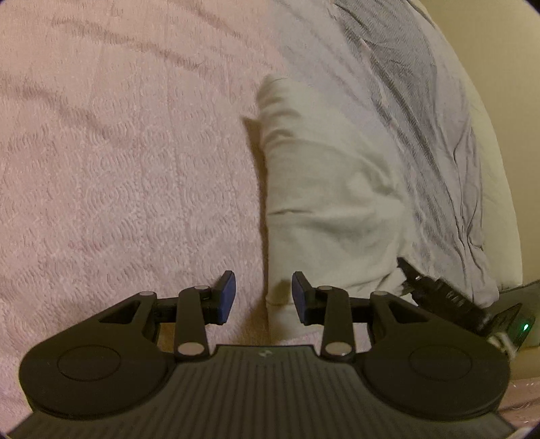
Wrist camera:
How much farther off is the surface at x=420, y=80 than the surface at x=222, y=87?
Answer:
Around 31.8 centimeters
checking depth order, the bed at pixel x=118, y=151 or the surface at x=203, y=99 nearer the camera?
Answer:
The bed at pixel x=118, y=151
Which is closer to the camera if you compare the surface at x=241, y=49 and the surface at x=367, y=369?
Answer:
The surface at x=367, y=369
